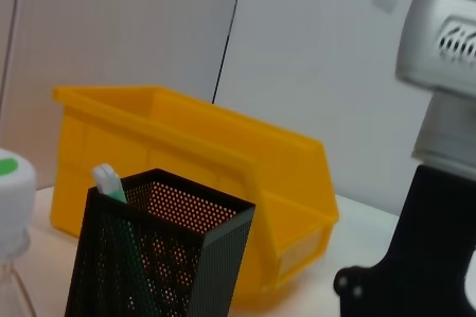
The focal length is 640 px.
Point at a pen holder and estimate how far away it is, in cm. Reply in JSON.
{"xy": [159, 256], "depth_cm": 33.4}
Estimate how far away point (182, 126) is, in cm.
61.3
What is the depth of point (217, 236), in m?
0.34
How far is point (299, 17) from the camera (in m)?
0.90
